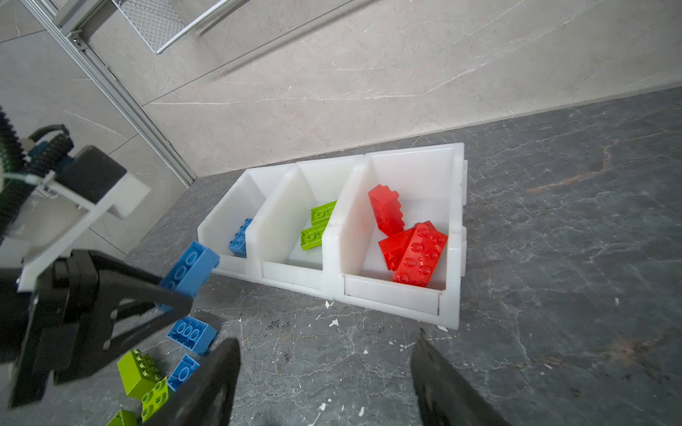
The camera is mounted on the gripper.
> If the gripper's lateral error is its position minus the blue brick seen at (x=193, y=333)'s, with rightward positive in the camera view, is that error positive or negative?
Positive
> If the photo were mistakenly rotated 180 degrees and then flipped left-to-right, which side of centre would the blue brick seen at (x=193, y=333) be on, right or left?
Left
